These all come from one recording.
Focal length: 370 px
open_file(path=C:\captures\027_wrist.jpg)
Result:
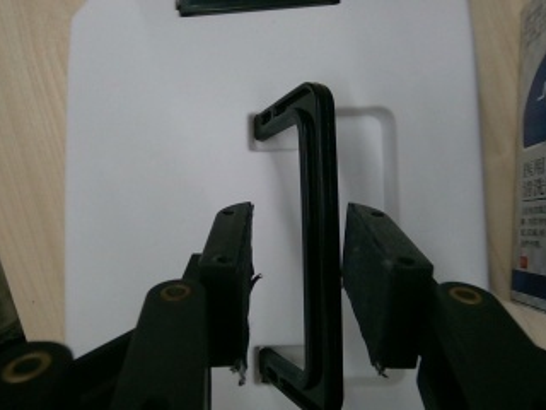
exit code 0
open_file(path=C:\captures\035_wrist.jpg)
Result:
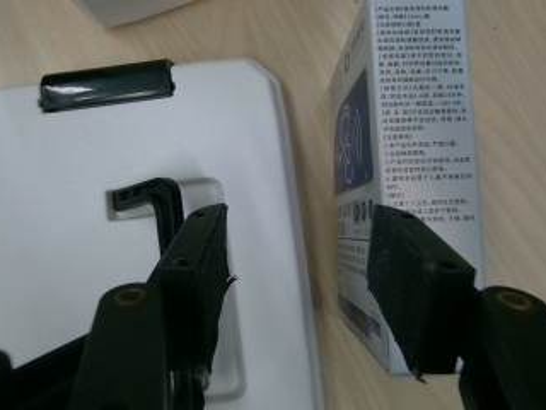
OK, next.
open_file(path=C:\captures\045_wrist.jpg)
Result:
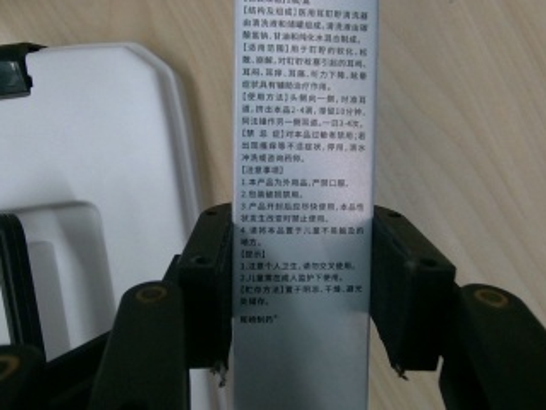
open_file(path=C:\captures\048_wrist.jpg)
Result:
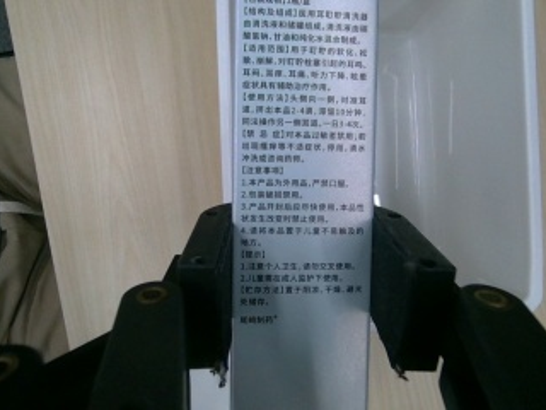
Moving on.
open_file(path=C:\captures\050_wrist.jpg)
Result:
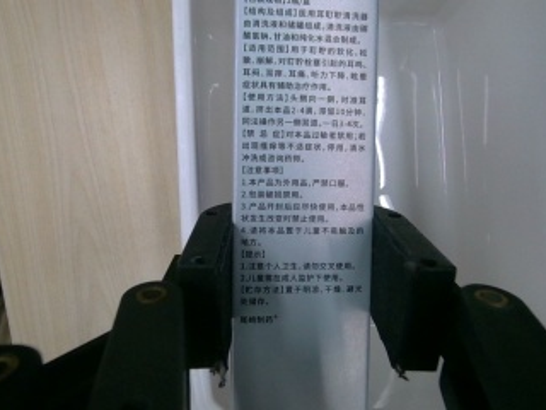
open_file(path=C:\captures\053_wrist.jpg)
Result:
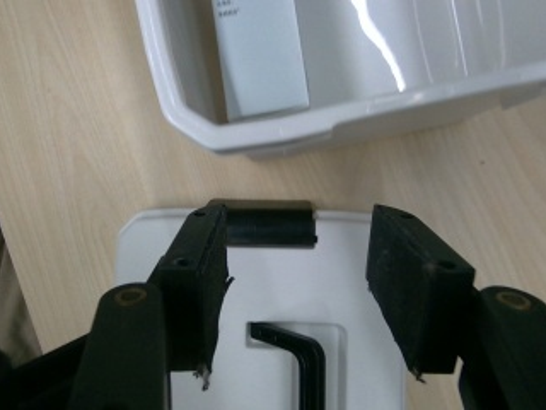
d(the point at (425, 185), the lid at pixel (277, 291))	4.7 inches
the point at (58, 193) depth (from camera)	9.8 inches
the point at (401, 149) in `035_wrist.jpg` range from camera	5.1 inches
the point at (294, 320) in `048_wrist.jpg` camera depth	3.6 inches
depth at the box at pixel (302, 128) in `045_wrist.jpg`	3.5 inches
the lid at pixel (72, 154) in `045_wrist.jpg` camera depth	5.7 inches
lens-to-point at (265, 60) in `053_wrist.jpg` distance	6.1 inches
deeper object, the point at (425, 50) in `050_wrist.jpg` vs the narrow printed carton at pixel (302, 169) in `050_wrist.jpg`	The point at (425, 50) in `050_wrist.jpg`
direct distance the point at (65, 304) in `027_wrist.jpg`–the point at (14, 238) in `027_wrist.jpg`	2.1 inches
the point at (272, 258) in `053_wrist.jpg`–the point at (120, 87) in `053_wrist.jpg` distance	6.1 inches
